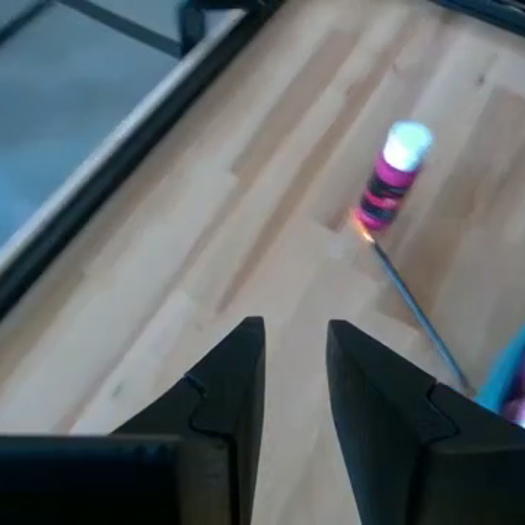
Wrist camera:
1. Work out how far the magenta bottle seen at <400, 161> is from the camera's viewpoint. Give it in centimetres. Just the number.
32.5
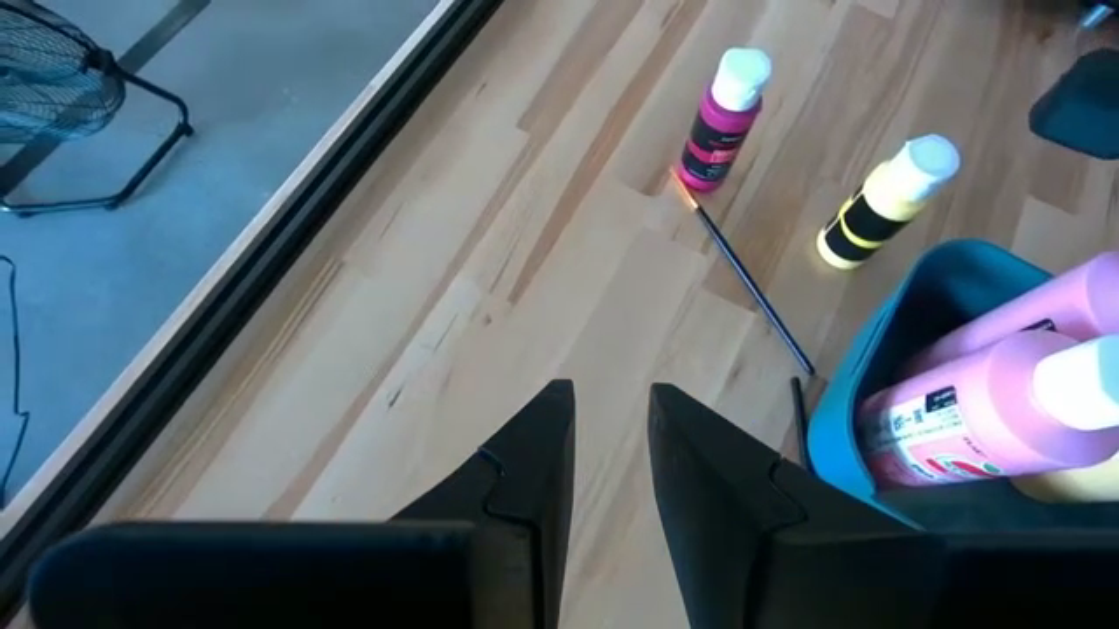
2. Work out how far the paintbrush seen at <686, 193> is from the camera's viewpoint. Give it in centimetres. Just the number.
38.4
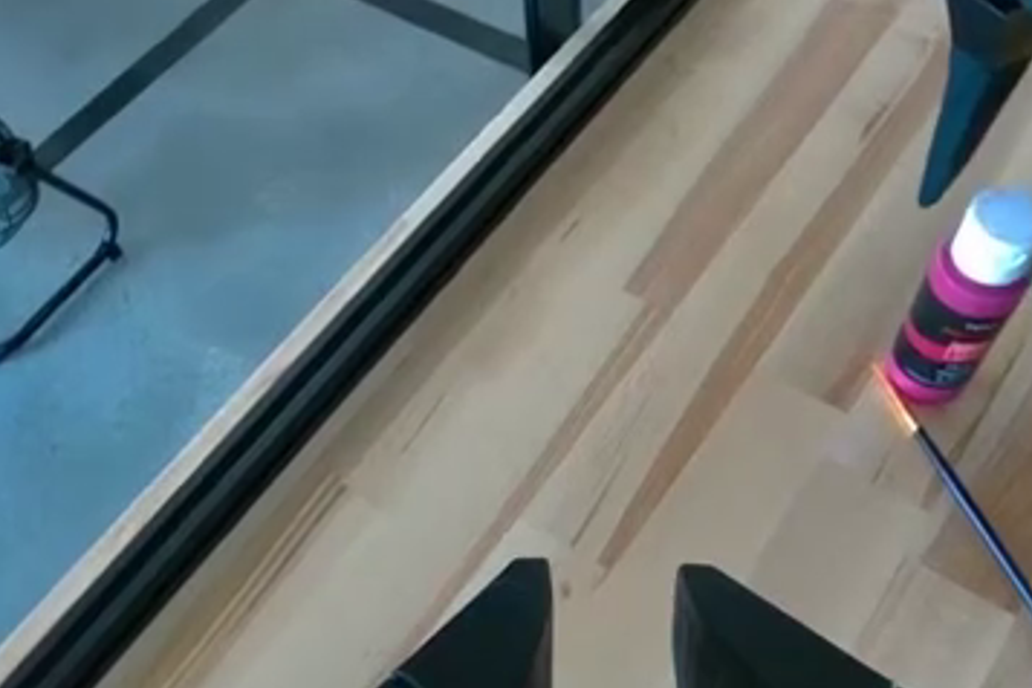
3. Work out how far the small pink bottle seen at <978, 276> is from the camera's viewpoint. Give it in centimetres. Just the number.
31.6
